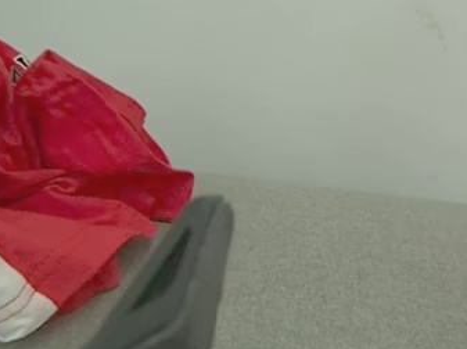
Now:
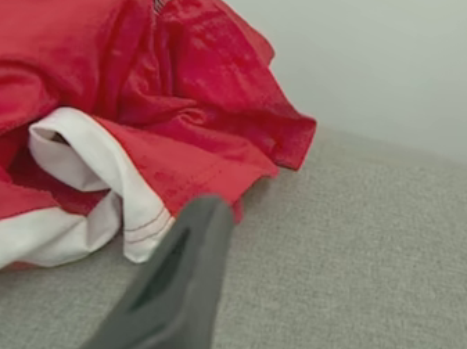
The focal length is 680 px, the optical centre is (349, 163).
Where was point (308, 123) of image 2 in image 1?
[185, 176]
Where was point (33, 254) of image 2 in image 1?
out of view
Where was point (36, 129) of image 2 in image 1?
out of view
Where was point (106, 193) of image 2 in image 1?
out of view
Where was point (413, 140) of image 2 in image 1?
[319, 174]
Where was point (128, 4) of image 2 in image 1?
out of view
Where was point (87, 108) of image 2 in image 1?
out of view
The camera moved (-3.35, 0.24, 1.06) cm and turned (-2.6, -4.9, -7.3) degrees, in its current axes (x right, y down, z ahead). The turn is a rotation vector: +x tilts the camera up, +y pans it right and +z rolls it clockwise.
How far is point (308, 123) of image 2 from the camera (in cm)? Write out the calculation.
Same point in image 1: (185, 176)
Lens distortion: small
With the camera's turn undone = (185, 176) rotated by (2.6, 4.9, 7.3) degrees = (247, 128)
Parallax in x = 247 - 308 = -61 px
Pixels from centre = 247 - 349 = -102 px
Depth = (focal length * move right - pixels from centre * move ahead) / parallax = (680 * (-3.35) - (-102) * 1.06) / (-61) = (-2278 - (-108.12)) / (-61) = -2169.88 / (-61) = 35.6 cm
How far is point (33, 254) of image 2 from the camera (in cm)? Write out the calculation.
Same point in image 1: out of view, so can't triangulate
Depth by eye ≈ 24.2 cm
